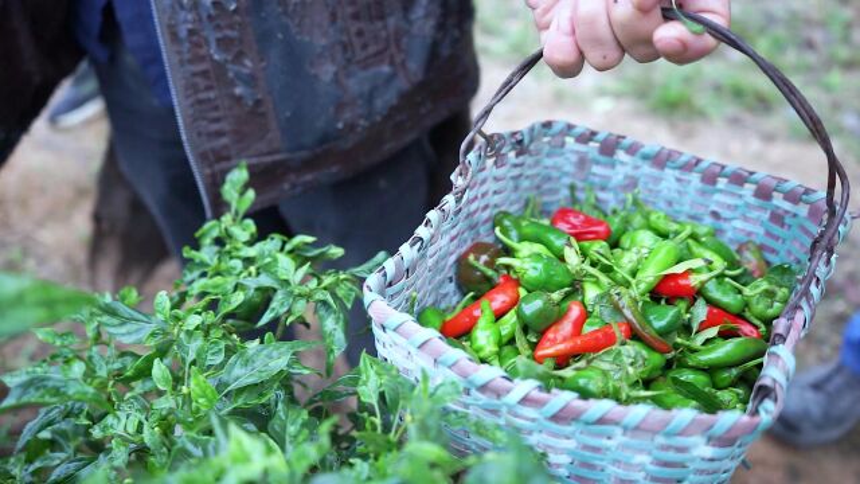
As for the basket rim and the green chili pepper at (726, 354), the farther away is the green chili pepper.
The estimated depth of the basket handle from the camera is eighty-five centimetres.
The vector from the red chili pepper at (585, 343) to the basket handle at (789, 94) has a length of twenty-two centimetres.
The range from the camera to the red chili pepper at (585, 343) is eighty-nine centimetres.
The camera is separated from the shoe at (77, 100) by two hundred twenty centimetres.
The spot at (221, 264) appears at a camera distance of ninety-four centimetres.
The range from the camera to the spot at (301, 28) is one hundred ten centimetres.
